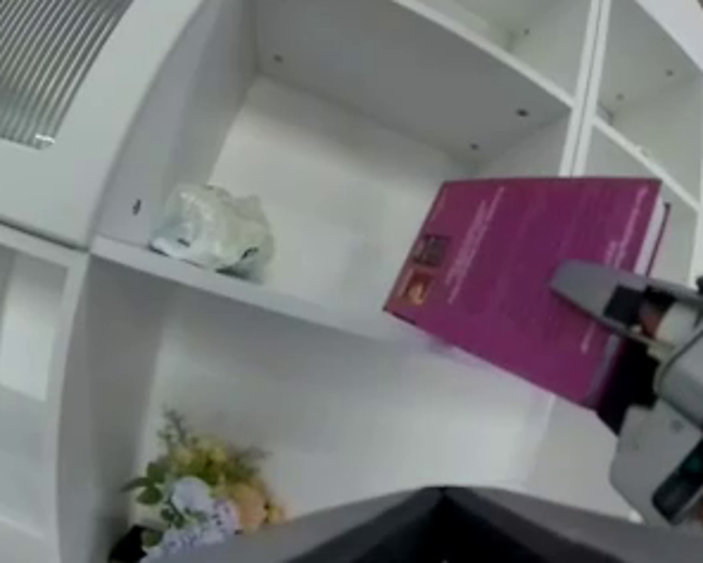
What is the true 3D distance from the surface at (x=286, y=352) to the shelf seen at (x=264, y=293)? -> 10.2 in.
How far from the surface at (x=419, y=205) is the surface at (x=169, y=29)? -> 16.1 in.
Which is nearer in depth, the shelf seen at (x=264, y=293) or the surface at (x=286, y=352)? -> The shelf seen at (x=264, y=293).
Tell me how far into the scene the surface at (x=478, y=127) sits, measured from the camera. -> 18.5 in.
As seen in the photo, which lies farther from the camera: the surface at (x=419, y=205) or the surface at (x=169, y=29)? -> The surface at (x=419, y=205).
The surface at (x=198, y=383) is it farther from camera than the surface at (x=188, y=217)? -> Yep.
